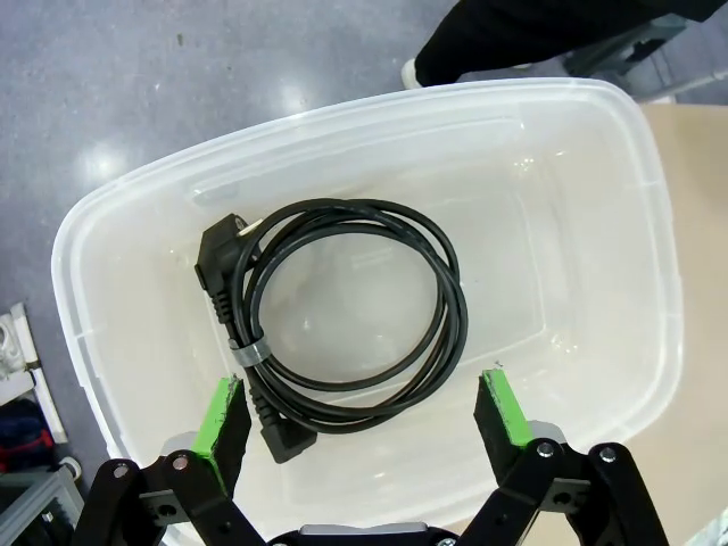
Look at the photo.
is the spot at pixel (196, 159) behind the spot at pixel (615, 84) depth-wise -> no
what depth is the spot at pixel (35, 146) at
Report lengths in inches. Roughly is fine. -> As far as I can tell, the spot at pixel (35, 146) is 42 in from the camera.
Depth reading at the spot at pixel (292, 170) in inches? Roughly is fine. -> Relative to the camera, the spot at pixel (292, 170) sits at a depth of 9 in.
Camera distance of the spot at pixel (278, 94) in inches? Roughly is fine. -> From the viewpoint of this photo, the spot at pixel (278, 94) is 44 in away.
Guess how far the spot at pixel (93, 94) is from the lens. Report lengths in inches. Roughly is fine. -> The camera depth at the spot at pixel (93, 94) is 42 in.
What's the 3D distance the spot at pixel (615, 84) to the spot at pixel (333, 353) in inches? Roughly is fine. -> The straight-line distance between the spot at pixel (615, 84) and the spot at pixel (333, 353) is 61 in.
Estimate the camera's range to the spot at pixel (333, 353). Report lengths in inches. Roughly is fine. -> The distance from the camera to the spot at pixel (333, 353) is 11 in.
